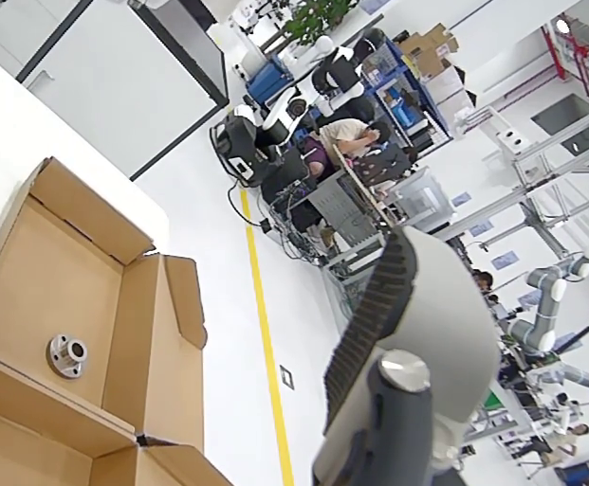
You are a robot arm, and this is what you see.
So how far away from us is the surface at column 578, row 43 in this picture in feet?
=> Looking through the camera, the surface at column 578, row 43 is about 23.7 ft away.
So how far away from us is the surface at column 406, row 205 in this picture in feet?
=> Looking through the camera, the surface at column 406, row 205 is about 16.2 ft away.
So how far away from us is the surface at column 198, row 306 in this picture in feet?
=> Looking through the camera, the surface at column 198, row 306 is about 2.6 ft away.
So how far away from us is the surface at column 541, row 381 in this picture in feet?
=> Looking through the camera, the surface at column 541, row 381 is about 14.8 ft away.
So how far away from us is the surface at column 541, row 107 in this picture in feet?
=> Looking through the camera, the surface at column 541, row 107 is about 23.8 ft away.
